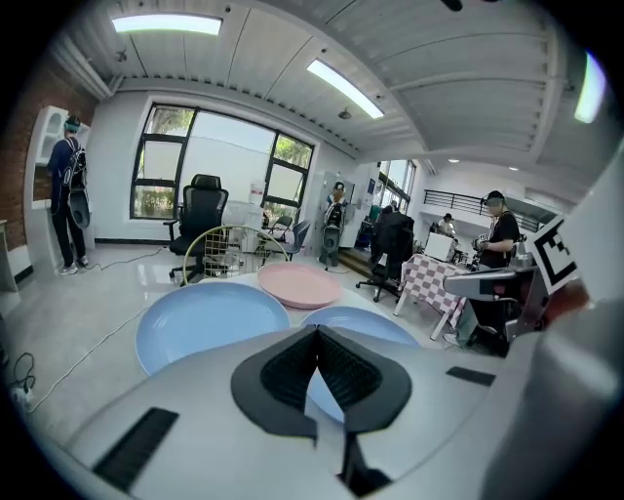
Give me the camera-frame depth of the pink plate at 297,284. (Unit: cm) Around 44.2 centimetres.
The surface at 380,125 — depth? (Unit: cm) 210.0 centimetres or so.
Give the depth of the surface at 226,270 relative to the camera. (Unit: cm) Approximately 168.1 centimetres.
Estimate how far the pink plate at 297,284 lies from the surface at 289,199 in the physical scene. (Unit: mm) Estimated: 3135 millimetres.
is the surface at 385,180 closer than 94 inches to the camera Nope.
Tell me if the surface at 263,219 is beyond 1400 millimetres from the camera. Yep.
